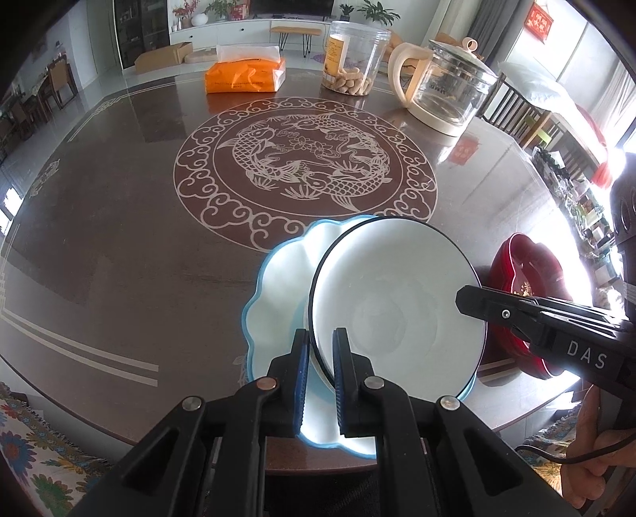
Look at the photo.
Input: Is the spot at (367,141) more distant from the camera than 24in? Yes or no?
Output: no
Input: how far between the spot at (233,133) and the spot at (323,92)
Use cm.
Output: I get 21.9cm.
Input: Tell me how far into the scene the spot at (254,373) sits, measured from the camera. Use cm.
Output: Looks like 13.4cm.
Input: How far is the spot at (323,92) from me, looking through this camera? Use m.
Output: Roughly 0.382m.
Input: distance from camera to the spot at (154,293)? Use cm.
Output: 19.0cm or so.
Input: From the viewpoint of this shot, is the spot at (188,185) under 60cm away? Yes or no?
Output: yes
